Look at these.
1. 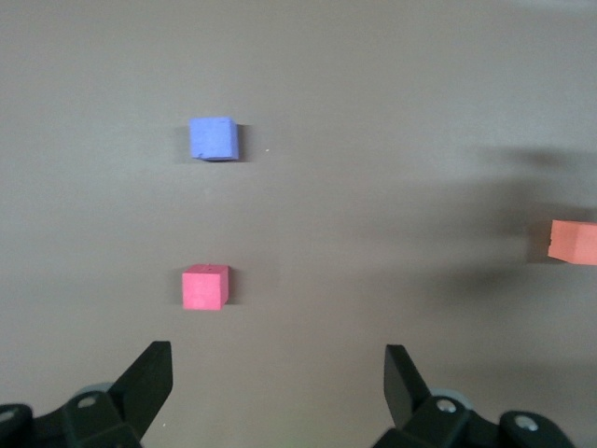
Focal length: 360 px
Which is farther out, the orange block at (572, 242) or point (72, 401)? orange block at (572, 242)
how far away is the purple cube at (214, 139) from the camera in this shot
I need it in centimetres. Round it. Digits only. 54
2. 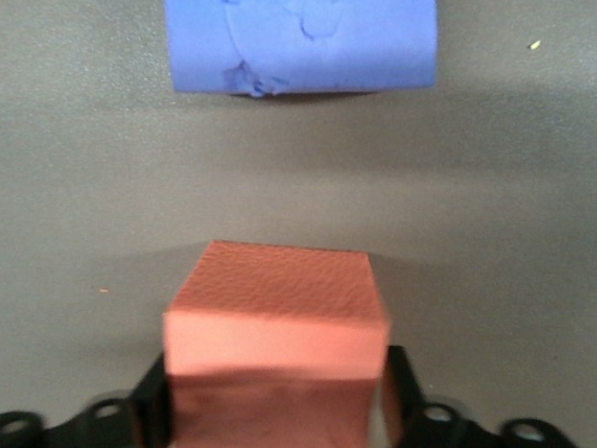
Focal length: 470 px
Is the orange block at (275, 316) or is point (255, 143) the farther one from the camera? point (255, 143)
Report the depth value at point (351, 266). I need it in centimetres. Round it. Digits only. 17
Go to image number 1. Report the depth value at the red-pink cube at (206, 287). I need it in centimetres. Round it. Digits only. 57
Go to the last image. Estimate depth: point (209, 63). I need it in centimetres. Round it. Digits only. 10
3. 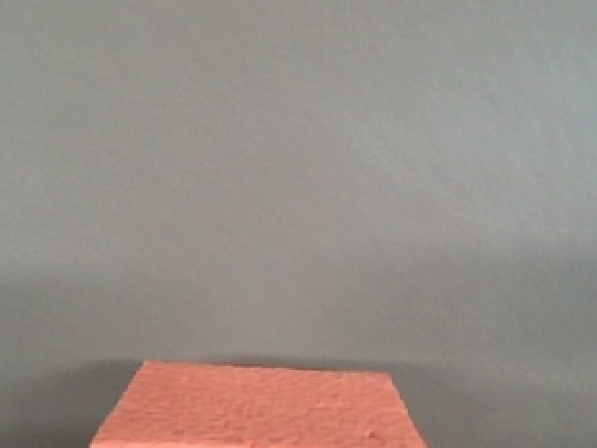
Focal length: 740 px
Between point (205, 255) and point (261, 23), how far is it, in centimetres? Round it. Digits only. 6
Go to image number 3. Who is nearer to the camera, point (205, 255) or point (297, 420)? point (297, 420)
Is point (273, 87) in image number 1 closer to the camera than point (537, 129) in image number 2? No
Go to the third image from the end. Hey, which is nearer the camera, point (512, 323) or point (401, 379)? point (401, 379)
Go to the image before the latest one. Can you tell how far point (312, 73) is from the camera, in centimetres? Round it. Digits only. 11
